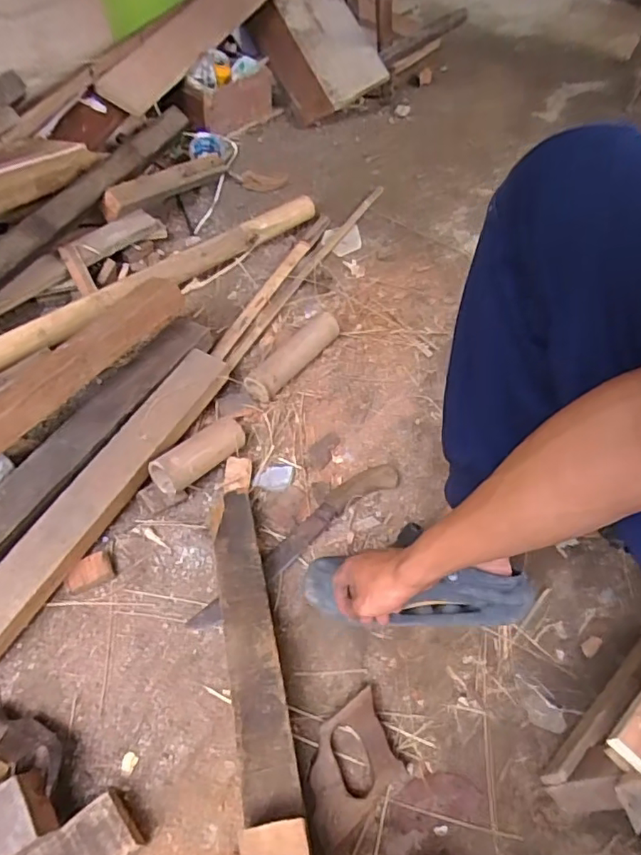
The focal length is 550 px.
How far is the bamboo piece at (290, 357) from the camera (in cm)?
88.1
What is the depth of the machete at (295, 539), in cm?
76.0
